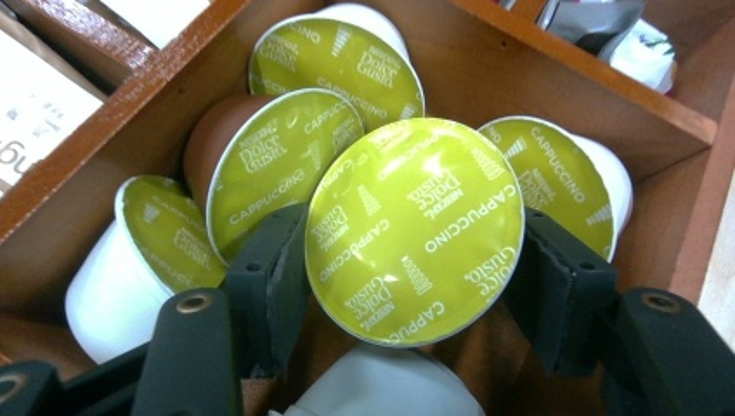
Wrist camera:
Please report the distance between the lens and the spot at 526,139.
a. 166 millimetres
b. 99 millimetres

b

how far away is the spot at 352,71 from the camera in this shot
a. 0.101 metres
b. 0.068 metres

a

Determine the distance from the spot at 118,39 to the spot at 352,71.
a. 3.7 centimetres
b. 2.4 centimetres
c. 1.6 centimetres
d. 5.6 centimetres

d

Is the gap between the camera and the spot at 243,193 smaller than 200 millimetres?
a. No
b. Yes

b

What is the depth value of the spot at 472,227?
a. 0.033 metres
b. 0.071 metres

b

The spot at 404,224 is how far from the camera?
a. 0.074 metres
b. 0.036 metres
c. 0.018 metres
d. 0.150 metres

a

